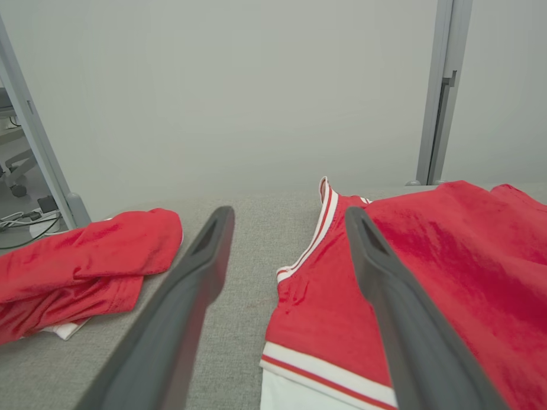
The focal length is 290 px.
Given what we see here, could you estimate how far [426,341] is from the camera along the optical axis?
59mm

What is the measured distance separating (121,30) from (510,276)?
31.83 inches

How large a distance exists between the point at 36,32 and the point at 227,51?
0.45 meters

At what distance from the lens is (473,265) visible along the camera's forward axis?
0.22 metres

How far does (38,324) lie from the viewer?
25.1 centimetres

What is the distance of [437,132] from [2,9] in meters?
1.05

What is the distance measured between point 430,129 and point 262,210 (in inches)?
19.33

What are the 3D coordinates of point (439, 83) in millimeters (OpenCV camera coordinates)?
(367, -271, 600)

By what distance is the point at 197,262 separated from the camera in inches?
3.14

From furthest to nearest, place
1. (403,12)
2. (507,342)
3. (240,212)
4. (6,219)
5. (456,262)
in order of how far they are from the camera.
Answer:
(6,219), (403,12), (240,212), (456,262), (507,342)

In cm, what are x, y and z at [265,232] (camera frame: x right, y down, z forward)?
(-0.9, 3.4, 35.7)

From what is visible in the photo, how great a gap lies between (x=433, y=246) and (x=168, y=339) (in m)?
0.25

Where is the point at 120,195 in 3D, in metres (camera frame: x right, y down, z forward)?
(-0.438, -0.028, 0.864)

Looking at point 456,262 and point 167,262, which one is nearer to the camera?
point 456,262

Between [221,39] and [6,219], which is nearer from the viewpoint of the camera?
[221,39]

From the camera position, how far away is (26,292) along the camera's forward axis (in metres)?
0.24

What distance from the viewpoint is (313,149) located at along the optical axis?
0.71 metres

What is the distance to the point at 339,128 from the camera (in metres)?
0.68

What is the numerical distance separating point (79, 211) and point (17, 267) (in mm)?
719

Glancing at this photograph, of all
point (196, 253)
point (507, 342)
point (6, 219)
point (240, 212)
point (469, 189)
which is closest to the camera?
point (196, 253)

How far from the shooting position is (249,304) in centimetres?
25.9

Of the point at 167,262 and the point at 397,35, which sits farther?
the point at 397,35

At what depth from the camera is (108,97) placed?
0.72m
